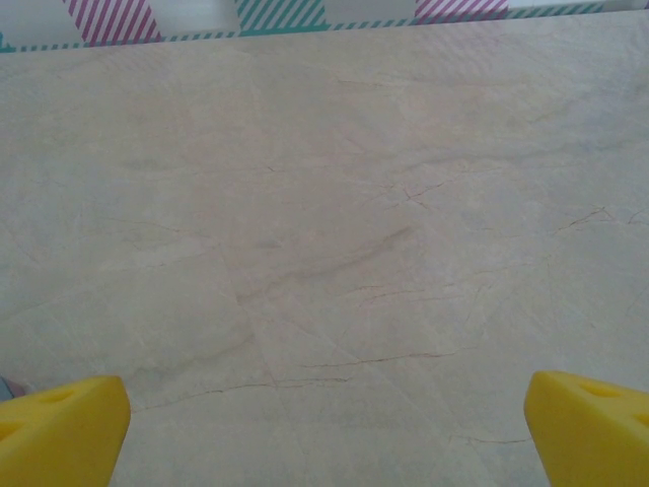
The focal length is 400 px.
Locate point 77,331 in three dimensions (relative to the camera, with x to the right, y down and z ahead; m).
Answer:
(-0.116, 0.041, 0.189)

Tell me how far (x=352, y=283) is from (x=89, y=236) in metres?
0.15

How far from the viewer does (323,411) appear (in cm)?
15.6

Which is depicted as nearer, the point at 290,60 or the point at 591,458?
the point at 591,458

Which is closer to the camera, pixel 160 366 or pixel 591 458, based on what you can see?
pixel 591 458

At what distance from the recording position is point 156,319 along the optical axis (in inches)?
7.45

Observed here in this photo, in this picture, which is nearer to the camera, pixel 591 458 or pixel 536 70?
pixel 591 458

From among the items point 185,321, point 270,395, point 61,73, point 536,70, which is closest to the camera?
point 270,395

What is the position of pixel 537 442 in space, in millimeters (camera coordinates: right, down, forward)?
(50, 46, 91)

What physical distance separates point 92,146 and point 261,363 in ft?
0.71

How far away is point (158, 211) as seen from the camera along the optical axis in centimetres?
23.6

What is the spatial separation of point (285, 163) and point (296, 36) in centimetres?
18.3

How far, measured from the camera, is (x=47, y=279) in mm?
211

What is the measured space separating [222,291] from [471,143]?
17.5 cm

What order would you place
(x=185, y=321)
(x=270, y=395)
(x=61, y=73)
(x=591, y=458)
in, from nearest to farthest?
(x=591, y=458), (x=270, y=395), (x=185, y=321), (x=61, y=73)

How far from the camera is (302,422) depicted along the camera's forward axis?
154 millimetres

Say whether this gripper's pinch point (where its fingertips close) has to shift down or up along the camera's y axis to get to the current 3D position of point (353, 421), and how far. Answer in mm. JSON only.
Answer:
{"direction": "down", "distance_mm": 33}

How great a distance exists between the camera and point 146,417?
0.526ft

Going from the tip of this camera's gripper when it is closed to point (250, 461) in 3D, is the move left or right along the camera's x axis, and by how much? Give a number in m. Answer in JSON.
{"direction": "left", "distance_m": 0.027}

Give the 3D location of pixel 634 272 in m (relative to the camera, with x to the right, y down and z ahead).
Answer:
(0.145, 0.013, 0.181)

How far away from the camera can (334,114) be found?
11.11 inches

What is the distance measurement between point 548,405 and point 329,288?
4.55 inches

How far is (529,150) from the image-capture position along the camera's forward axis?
23.9cm

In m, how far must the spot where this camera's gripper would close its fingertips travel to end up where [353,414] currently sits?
0.07

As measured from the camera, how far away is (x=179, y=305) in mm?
193

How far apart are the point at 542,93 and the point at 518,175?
0.09m

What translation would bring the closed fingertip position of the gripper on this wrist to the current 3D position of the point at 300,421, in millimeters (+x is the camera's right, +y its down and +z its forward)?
(-9, 33, 61)
